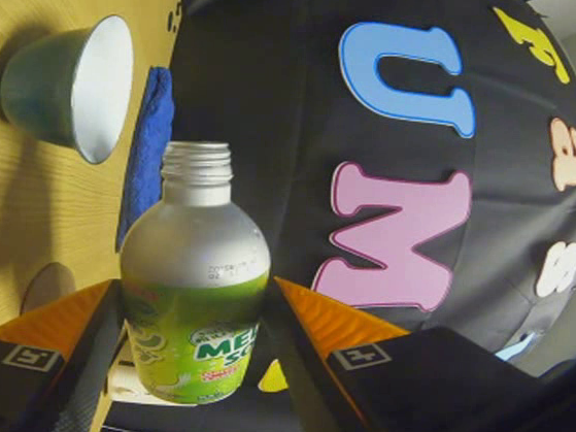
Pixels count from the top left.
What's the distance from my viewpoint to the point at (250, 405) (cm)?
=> Around 52.1 cm.
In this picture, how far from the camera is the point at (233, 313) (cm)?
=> That's 11.9 cm.
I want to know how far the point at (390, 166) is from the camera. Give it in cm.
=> Roughly 53.6 cm.
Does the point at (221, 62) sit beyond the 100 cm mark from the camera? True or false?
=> false
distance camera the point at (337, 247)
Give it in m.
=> The depth is 0.537 m.
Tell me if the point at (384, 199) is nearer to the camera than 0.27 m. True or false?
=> false
